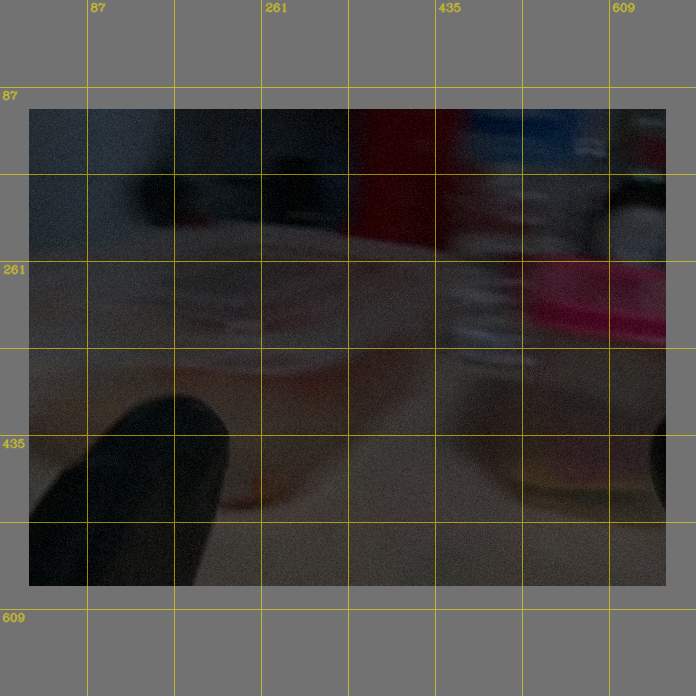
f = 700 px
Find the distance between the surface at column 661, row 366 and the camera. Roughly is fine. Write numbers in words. One hundred ninety-one millimetres
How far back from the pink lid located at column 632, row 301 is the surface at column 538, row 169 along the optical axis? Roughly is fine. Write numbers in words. One hundred twelve millimetres
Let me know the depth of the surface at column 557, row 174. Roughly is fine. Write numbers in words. Three hundred twenty-two millimetres
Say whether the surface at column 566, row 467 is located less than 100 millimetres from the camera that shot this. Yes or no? No
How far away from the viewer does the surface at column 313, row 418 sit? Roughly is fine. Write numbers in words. Two hundred thirty millimetres
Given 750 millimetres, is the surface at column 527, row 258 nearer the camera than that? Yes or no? Yes
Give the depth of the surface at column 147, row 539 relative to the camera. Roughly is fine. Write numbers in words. Seventy-one millimetres
